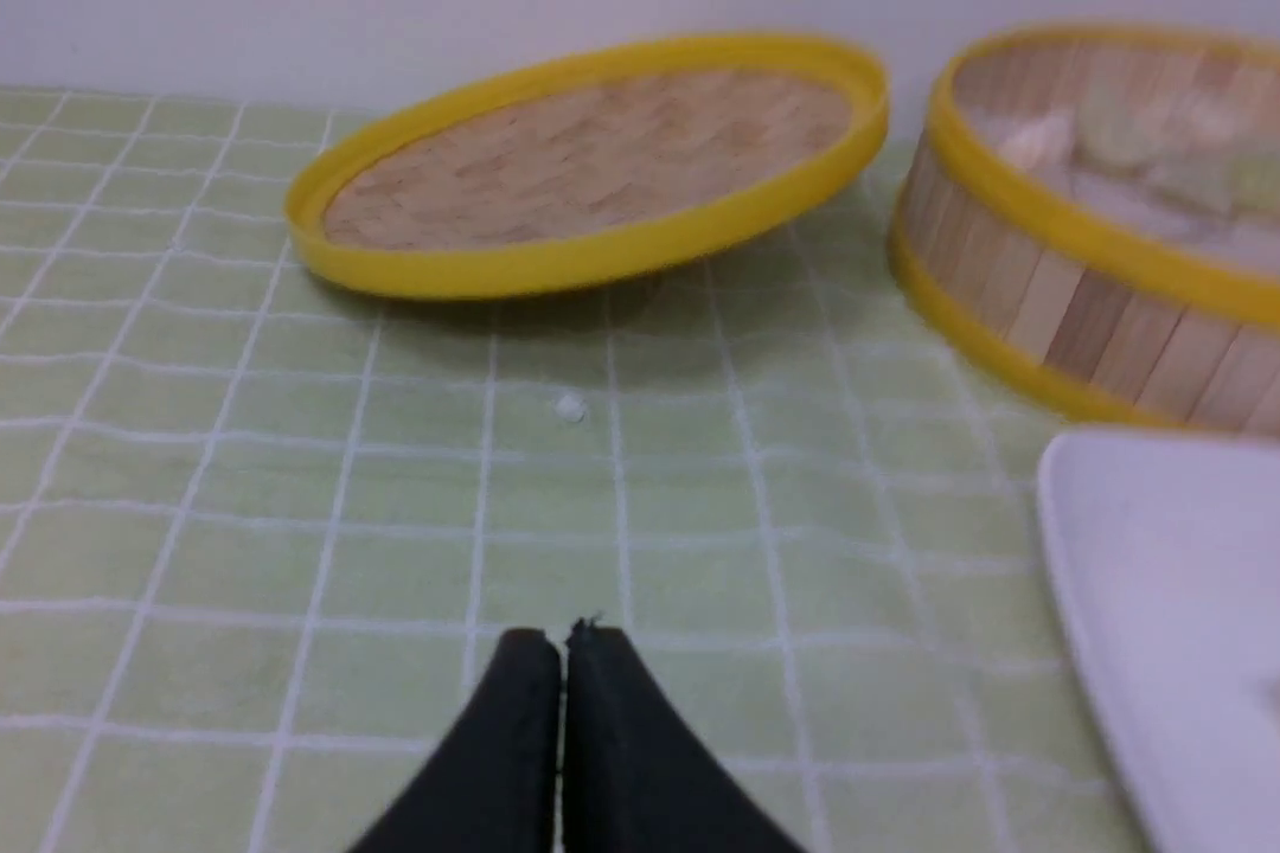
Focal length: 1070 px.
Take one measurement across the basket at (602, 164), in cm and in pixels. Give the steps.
Real span ≈ 24.3 cm
Opposite edges: (291, 238), (886, 99)
Span in pixels = sqrt((886 - 291)^2 + (238 - 99)^2) = 611 px
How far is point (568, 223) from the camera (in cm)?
46.6
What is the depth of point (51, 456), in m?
0.360
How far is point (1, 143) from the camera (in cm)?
53.6
